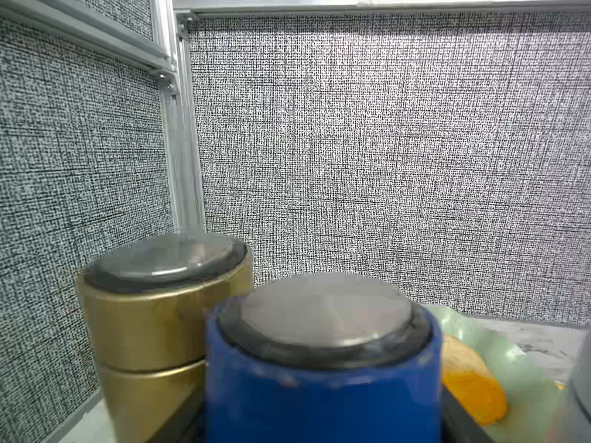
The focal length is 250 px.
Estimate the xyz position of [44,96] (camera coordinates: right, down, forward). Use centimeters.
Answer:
(-27.3, -12.8, 29.9)

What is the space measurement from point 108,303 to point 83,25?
369mm

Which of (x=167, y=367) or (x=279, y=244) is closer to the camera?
(x=167, y=367)

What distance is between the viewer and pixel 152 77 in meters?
0.43

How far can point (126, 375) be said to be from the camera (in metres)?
0.09

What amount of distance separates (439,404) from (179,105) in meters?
0.52

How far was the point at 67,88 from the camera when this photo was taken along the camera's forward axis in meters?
0.32

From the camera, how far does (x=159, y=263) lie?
96mm

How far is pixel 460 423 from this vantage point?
2.32 inches

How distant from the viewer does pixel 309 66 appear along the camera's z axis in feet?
1.37

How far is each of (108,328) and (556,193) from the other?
593 millimetres

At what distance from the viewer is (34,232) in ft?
0.97

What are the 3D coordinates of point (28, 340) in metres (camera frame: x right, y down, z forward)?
(-0.288, 0.121, 0.294)

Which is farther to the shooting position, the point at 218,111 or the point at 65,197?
the point at 218,111

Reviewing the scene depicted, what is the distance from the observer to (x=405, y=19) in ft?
1.22

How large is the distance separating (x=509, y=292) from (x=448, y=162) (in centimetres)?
26.3

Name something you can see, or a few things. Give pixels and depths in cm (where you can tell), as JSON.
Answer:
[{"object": "blue thermos", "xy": [318, 383]}, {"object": "gold thermos", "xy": [153, 326], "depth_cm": 8.6}]

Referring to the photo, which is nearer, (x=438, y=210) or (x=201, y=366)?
(x=201, y=366)
